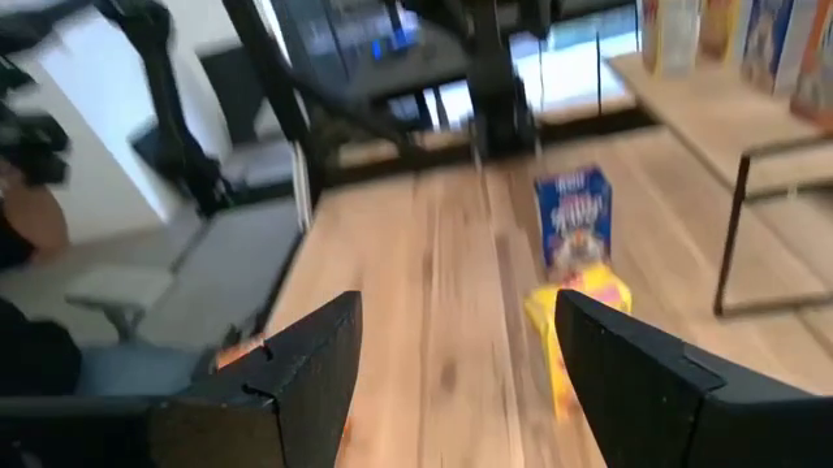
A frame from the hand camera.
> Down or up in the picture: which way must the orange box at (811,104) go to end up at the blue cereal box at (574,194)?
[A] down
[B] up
[A]
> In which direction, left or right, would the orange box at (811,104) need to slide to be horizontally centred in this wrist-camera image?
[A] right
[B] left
[B]
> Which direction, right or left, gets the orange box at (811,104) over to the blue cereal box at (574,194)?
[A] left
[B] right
[A]
